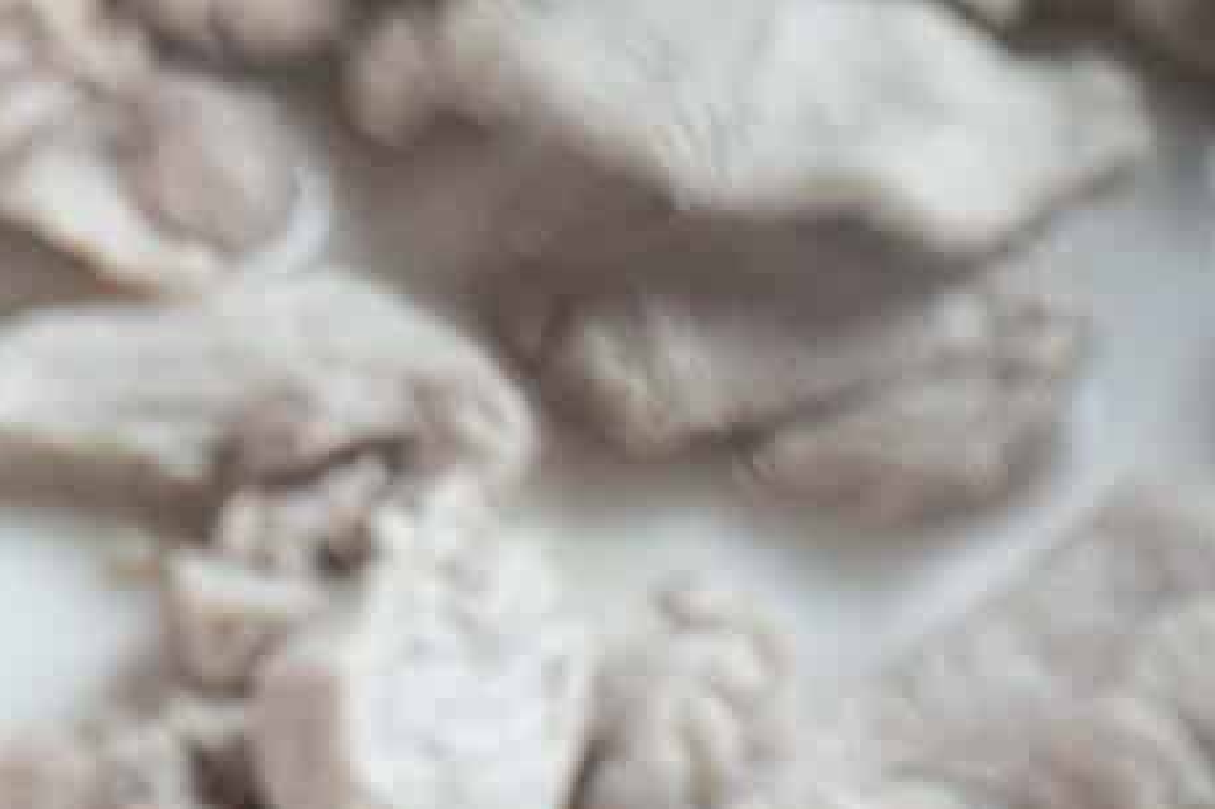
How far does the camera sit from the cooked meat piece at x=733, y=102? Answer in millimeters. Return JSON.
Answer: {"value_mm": 471}
